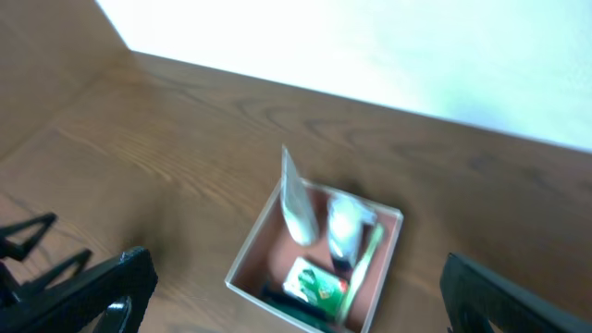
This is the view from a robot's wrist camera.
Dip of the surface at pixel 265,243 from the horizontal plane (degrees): 89 degrees
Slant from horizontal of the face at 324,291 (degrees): 2 degrees
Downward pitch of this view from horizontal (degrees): 55 degrees
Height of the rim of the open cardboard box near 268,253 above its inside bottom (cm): 9.0 centimeters
